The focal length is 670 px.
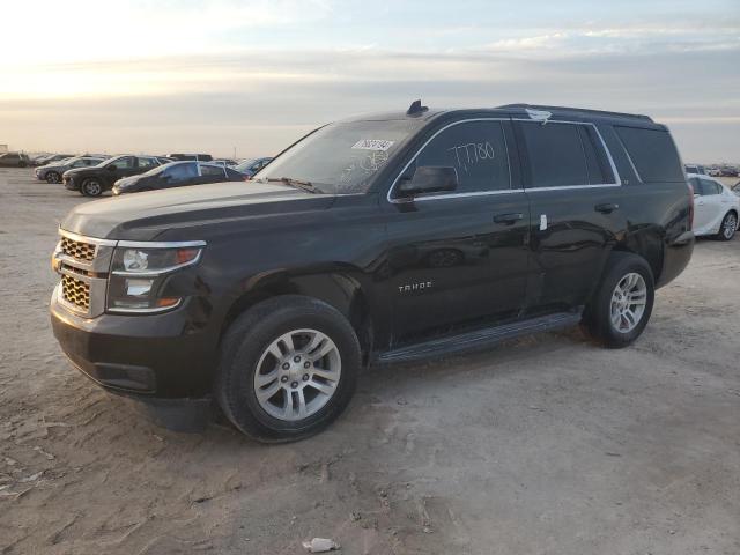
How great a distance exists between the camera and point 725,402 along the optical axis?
4.64 m

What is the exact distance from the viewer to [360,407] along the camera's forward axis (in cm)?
437

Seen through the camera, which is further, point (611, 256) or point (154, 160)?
point (154, 160)

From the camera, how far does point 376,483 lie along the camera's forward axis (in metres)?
3.39

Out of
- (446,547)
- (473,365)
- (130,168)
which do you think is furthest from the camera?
(130,168)

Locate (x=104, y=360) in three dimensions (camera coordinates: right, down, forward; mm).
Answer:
(-1368, 426, 3436)

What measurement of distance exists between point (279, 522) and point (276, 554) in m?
0.24

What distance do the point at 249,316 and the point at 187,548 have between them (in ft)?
4.00

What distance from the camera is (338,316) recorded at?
12.6 ft

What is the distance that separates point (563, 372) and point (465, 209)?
5.28ft

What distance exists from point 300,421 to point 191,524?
37.0 inches

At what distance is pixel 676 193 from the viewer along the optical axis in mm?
6129

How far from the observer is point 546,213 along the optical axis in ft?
16.3

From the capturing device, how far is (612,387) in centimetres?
486

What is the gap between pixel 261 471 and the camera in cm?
350

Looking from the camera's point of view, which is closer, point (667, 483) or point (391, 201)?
point (667, 483)

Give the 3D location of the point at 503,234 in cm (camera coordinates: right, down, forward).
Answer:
(94, -31, 469)

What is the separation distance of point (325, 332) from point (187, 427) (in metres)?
0.90

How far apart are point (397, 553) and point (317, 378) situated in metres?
1.31

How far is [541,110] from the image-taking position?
5.34 m

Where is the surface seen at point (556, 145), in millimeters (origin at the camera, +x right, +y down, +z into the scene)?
(1476, -1046, 5266)

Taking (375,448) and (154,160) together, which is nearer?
(375,448)

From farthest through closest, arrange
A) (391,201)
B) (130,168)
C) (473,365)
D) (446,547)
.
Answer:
(130,168) → (473,365) → (391,201) → (446,547)
